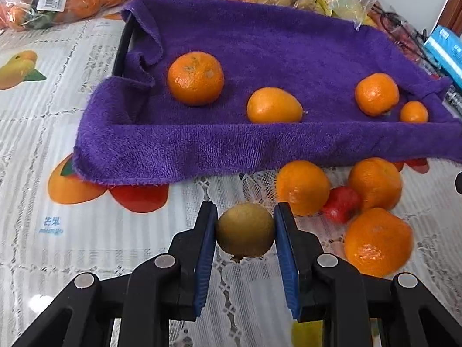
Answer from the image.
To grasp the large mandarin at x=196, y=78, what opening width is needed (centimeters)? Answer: 4.2 centimeters wide.
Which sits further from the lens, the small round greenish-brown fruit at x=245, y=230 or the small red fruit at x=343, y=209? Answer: The small red fruit is more distant.
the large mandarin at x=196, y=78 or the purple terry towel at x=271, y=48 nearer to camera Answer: That would be the large mandarin.
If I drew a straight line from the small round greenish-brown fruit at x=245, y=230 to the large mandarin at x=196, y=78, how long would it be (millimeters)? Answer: Somewhere around 115 millimeters.
